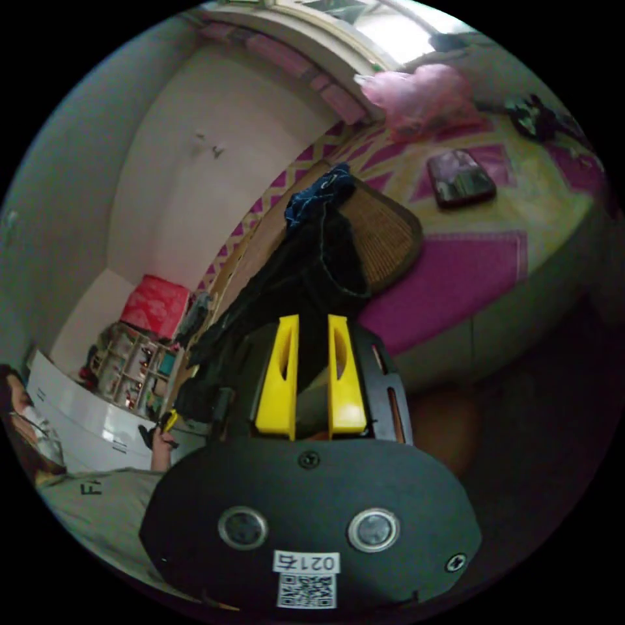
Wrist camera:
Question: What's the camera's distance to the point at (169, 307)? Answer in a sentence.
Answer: Its depth is about 2.67 m.

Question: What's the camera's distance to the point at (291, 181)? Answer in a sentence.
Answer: Its depth is about 1.81 m.

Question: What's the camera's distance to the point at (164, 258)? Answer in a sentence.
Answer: Its depth is about 2.43 m.

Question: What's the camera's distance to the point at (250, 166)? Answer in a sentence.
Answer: Its depth is about 1.63 m.

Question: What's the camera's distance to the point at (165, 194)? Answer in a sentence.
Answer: Its depth is about 1.68 m.

